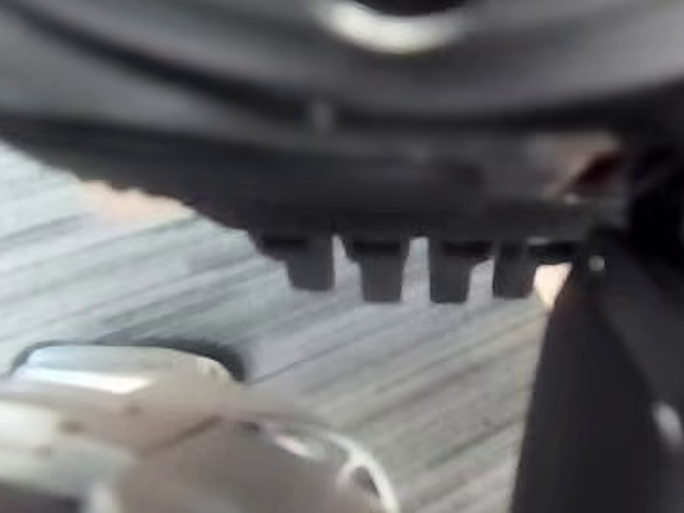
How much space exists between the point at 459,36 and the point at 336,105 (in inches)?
0.43

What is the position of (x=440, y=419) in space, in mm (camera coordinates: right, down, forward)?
(108, 184, 610)

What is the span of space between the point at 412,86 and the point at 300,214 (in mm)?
27

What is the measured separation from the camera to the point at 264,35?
0.045 meters

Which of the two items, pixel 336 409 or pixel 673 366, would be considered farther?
pixel 336 409

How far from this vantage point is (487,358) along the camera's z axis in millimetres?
634

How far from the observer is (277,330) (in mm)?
614

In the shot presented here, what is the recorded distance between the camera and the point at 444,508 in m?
0.587

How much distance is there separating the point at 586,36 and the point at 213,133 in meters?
0.031

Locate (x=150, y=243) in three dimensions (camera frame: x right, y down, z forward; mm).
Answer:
(-192, -10, 623)

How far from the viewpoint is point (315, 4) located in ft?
0.146

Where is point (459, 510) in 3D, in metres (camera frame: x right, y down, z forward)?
(0.126, 0.280, 0.588)

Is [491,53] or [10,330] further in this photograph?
[10,330]

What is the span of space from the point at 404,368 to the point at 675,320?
1.937 feet

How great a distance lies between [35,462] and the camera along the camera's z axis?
201 mm

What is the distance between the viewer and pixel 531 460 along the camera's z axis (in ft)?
0.200

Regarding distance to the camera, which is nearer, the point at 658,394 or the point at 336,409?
the point at 658,394

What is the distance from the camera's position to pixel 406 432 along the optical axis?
0.602m

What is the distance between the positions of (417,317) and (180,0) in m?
0.606

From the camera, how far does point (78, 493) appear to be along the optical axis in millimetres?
148
